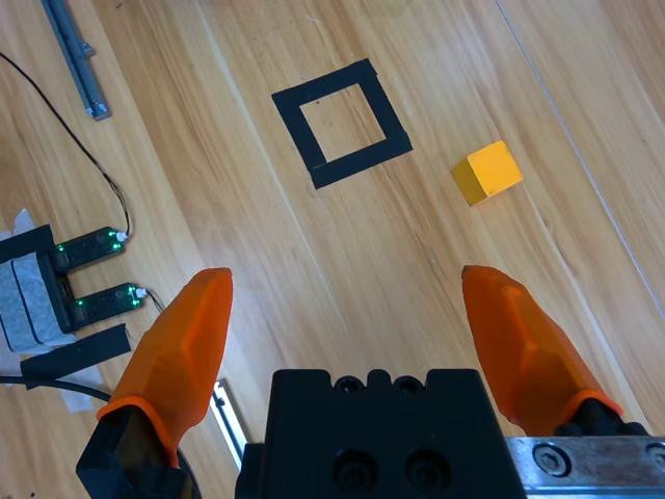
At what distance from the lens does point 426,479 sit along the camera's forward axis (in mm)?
69

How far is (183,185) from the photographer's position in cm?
36.8

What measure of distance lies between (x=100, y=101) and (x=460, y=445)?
1.333 feet

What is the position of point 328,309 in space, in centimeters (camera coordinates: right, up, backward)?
(-0.3, -4.6, -36.6)

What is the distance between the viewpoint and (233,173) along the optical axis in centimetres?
37.3

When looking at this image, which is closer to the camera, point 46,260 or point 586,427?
point 586,427

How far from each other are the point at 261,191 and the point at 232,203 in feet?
0.093

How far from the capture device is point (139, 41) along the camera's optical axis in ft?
1.249

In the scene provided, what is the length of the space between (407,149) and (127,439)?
14.19 inches

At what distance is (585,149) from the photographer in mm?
406

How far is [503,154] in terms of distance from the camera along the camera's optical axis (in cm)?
35.7

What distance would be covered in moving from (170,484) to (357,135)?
35.5 centimetres

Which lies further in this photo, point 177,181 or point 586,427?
point 177,181

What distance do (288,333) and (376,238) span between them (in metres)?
0.117

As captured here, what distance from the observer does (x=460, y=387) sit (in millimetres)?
79

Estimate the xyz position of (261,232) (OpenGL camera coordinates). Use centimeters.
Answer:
(-6.4, 2.3, -36.9)

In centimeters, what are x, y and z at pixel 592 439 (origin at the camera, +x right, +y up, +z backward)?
(4.9, -3.4, -7.6)

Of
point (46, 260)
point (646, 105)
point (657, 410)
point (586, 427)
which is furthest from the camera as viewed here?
point (646, 105)

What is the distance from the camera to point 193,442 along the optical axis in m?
0.341

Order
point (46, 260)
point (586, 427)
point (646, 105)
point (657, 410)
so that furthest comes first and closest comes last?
1. point (646, 105)
2. point (657, 410)
3. point (46, 260)
4. point (586, 427)

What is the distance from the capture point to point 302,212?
1.230 feet

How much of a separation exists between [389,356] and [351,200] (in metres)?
0.146

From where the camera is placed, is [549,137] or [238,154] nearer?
[238,154]
